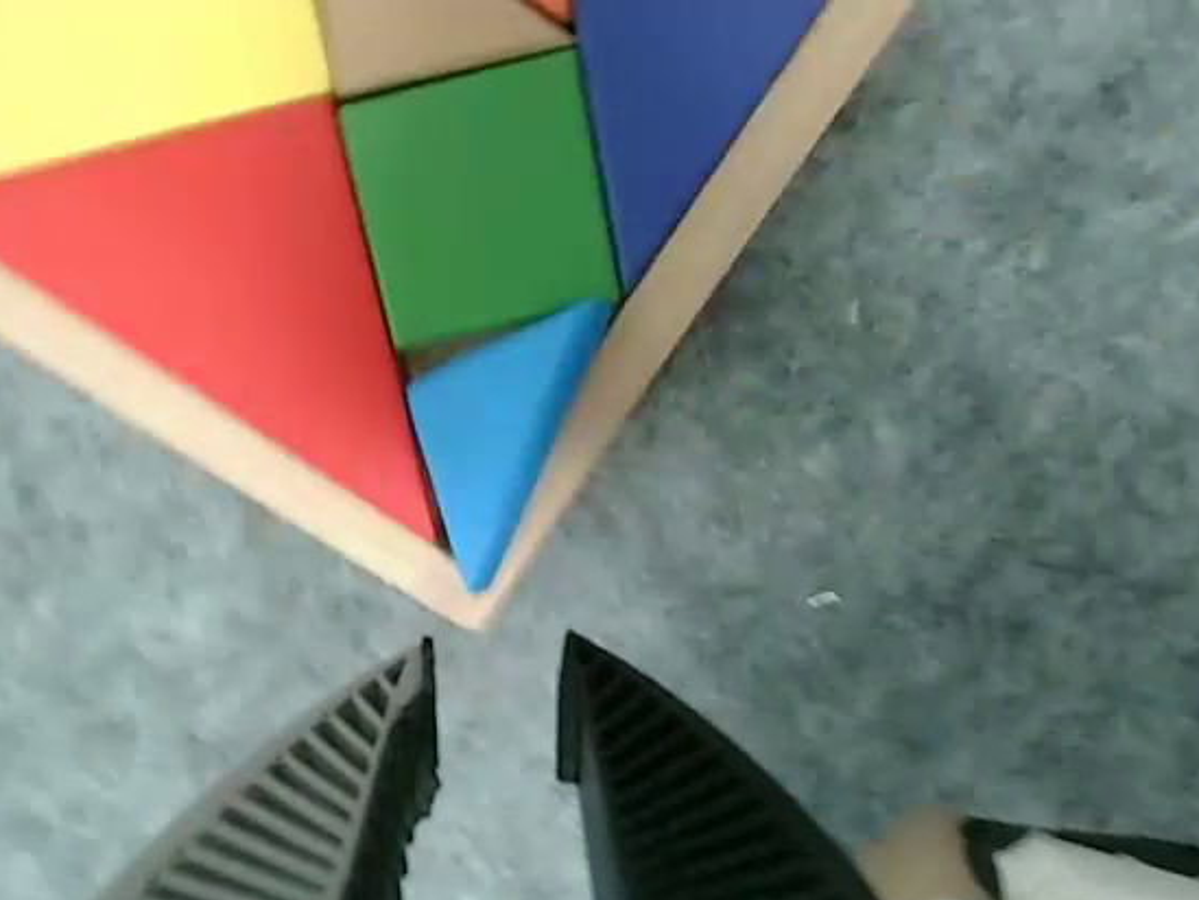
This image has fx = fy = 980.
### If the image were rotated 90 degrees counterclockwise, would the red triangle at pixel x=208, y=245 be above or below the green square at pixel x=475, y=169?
Below

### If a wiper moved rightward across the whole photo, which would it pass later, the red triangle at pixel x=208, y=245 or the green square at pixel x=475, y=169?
The green square

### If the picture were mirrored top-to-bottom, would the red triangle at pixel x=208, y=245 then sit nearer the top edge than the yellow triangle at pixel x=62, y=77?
Yes

